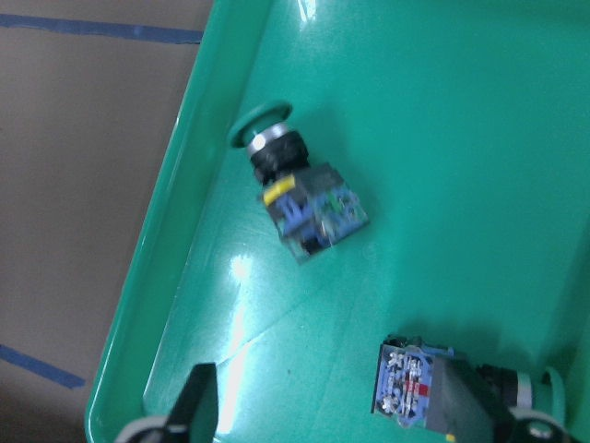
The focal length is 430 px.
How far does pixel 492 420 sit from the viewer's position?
0.111m

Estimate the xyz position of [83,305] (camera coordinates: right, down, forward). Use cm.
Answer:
(-14.4, 5.6, 28.9)

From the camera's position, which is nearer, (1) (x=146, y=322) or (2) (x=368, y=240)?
(2) (x=368, y=240)

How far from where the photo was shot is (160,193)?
0.246 meters

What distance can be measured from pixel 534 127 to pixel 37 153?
0.319m

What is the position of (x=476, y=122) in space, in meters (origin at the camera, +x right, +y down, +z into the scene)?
(0.092, -0.051, 0.219)

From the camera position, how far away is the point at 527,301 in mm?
209

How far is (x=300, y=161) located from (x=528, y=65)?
0.124 meters

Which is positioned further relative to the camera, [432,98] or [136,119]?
[136,119]

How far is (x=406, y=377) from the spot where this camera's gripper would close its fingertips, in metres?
0.054

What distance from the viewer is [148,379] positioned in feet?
0.872

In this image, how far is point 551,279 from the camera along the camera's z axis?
8.11 inches

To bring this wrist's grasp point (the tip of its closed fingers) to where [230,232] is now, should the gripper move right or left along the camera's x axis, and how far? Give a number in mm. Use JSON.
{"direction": "left", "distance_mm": 52}

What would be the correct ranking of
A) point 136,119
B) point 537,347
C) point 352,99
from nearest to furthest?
point 537,347 → point 352,99 → point 136,119

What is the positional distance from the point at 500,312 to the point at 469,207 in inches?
2.13

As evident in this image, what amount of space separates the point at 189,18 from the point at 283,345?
0.692 ft

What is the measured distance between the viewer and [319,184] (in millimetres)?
217

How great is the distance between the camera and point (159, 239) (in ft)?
0.819

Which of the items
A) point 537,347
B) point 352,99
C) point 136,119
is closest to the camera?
point 537,347

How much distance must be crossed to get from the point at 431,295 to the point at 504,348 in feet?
0.138

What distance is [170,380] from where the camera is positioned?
264mm

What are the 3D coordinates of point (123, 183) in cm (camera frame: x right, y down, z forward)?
(-11.4, -2.5, 28.4)

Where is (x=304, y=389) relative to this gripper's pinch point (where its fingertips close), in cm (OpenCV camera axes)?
(-0.7, 3.6, 7.9)

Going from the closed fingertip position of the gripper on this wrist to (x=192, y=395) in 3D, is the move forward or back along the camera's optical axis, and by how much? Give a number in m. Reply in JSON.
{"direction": "back", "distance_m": 0.035}

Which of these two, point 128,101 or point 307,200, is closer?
point 307,200

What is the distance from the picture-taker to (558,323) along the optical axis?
0.204m

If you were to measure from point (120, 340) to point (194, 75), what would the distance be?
0.521ft
